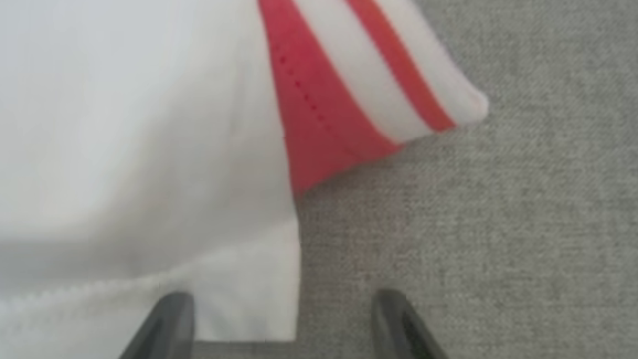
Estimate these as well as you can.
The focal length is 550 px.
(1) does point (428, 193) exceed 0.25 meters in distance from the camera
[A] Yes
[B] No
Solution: B
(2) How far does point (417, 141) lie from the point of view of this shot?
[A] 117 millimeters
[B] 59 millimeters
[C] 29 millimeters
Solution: A
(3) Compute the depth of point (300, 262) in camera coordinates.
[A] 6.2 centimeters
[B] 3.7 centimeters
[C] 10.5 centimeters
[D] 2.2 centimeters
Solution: C
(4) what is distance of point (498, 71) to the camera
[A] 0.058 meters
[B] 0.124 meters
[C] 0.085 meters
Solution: B
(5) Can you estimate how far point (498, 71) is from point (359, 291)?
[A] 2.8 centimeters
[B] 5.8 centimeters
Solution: B
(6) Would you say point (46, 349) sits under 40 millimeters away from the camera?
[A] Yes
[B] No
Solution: B
